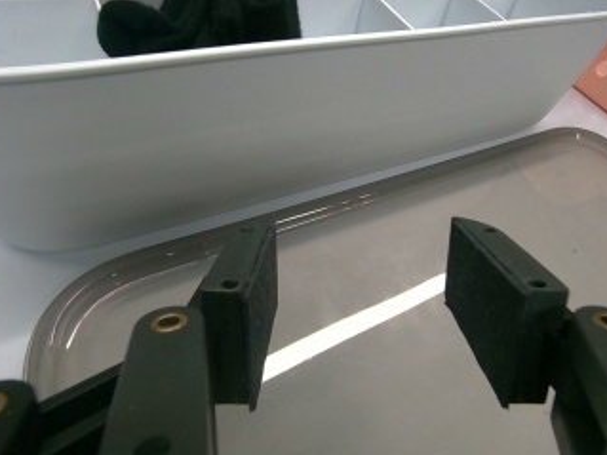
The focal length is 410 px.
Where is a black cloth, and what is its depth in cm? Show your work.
Position in the image: (202, 21)
Endpoints: (97, 27), (299, 27)
Span in pixels = 299 - 97 = 202 px
True span ≈ 6.2 cm
Depth = focal length * true span / span in pixels = 410 * 6.2 / 202 = 12.6 cm
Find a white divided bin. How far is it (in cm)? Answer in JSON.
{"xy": [248, 120], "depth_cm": 13.1}
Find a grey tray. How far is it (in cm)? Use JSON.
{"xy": [602, 227], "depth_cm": 21.1}
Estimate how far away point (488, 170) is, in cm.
22.2
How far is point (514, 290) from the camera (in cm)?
7.2
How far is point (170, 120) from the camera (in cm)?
11.7
